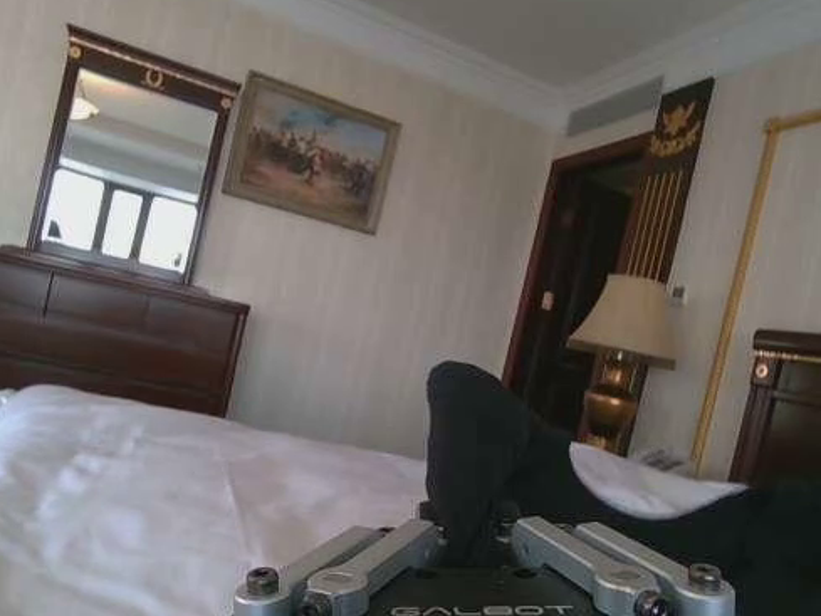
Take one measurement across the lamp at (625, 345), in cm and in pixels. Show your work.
Physical span: about 57.4 cm
Edges: (584, 410), (664, 286)
Span in the image = sqrt((664 - 584)^2 + (410 - 286)^2) = 148 px
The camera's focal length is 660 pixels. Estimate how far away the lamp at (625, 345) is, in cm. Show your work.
Distance from the camera = focal length * physical span / span in the image = 660 * 57.4 / 148 = 256.0 cm
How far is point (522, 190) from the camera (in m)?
3.84
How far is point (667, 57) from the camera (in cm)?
308.5
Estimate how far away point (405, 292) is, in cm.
362.6
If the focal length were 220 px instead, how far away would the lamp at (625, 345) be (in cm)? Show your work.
Distance from the camera = focal length * physical span / span in the image = 220 * 57.4 / 148 = 85.3 cm
